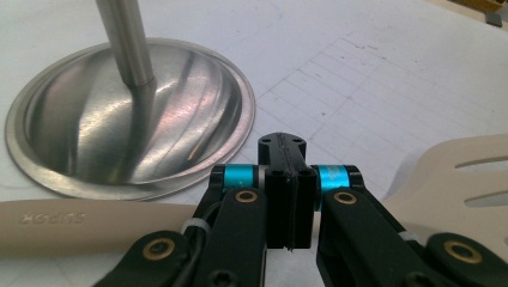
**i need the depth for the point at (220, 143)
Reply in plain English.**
As far as I can tell, the point at (220, 143) is 6.1 inches from the camera.

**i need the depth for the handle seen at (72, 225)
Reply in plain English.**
As far as I can tell, the handle seen at (72, 225) is 4.1 inches from the camera.

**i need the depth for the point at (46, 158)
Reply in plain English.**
As far as I can tell, the point at (46, 158) is 5.4 inches from the camera.

